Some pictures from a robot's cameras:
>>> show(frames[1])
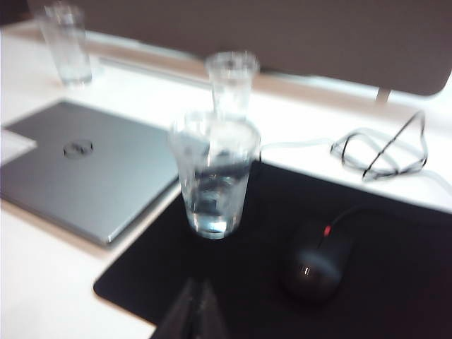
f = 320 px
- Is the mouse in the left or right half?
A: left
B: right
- B
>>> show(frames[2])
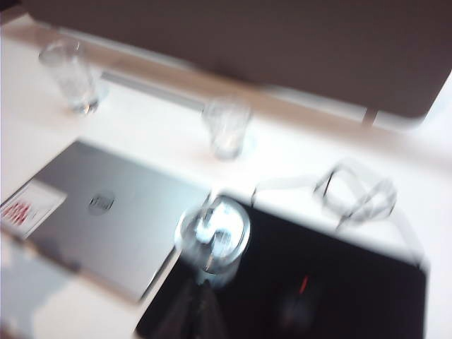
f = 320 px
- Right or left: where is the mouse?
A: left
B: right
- B
